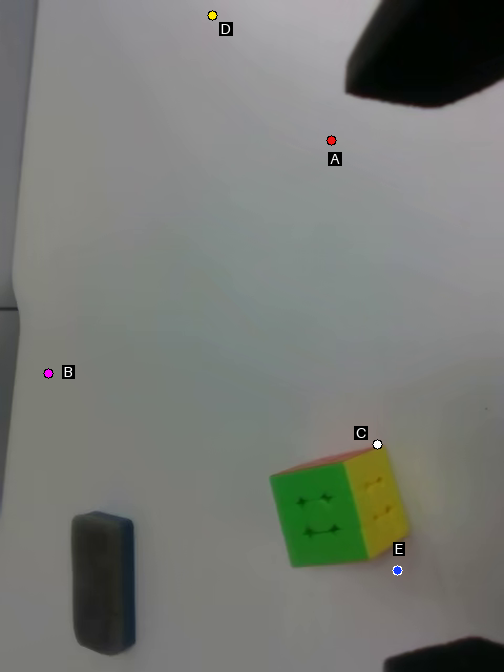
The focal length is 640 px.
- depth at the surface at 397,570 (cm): 39
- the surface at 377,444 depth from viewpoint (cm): 40
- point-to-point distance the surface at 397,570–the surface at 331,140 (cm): 27
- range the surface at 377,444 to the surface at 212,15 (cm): 33
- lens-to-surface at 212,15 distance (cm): 48
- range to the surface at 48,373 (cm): 60
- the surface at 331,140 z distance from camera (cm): 42
